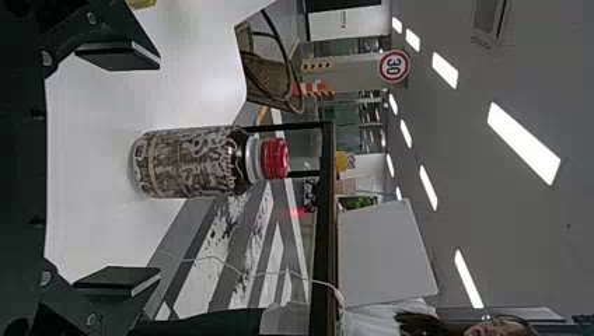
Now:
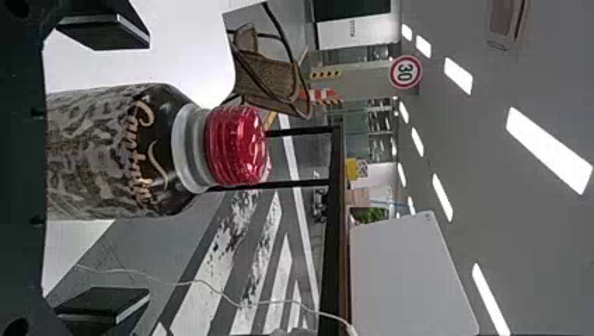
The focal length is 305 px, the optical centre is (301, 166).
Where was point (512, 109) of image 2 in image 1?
[492, 104]
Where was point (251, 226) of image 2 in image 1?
[245, 214]
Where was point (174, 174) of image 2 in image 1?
[246, 173]
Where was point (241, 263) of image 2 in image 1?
[236, 250]
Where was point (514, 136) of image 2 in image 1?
[494, 130]
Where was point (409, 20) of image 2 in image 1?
[399, 14]
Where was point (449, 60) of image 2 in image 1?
[436, 55]
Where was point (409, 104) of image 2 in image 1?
[398, 96]
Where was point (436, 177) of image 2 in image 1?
[423, 168]
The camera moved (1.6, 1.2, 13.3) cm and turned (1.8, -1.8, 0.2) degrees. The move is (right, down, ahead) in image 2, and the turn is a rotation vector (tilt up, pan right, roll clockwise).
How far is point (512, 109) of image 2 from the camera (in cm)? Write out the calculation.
Same point in image 1: (492, 104)
Lens distortion: small
Corrected for the turn = (492, 104) rotated by (-1.8, 1.8, -0.2) degrees = (504, 112)
Parallax in x = 504 - 512 = -8 px, too small to triangulate
Depth ~ 319.5 cm
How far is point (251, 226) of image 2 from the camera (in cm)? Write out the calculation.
Same point in image 1: (245, 214)
Lens distortion: small
Corrected for the turn = (245, 214) rotated by (-1.8, 1.8, -0.2) degrees = (255, 224)
Parallax in x = 255 - 251 = 4 px, too small to triangulate
Depth ~ 292.0 cm
